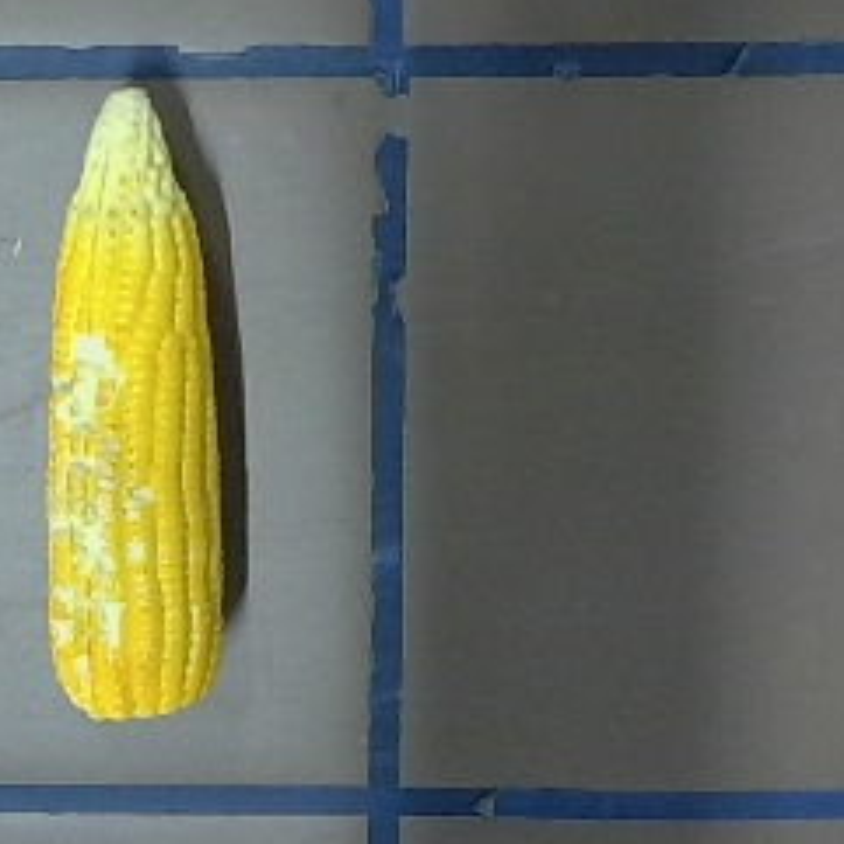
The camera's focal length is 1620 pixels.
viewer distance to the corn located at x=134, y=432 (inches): 18.0
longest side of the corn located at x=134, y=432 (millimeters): 183
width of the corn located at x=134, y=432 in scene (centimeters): 4.9
